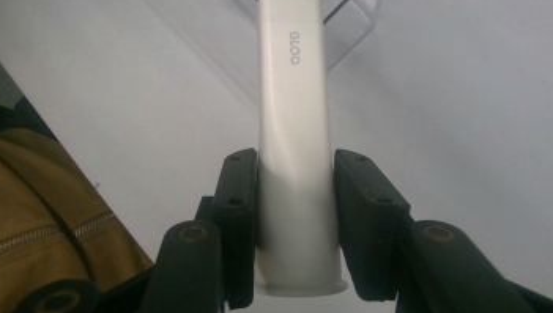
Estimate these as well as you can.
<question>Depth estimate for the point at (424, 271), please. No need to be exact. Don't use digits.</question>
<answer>six centimetres</answer>
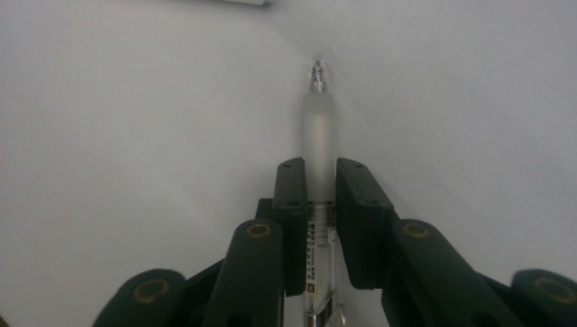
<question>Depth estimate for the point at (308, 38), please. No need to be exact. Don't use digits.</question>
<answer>twelve centimetres</answer>
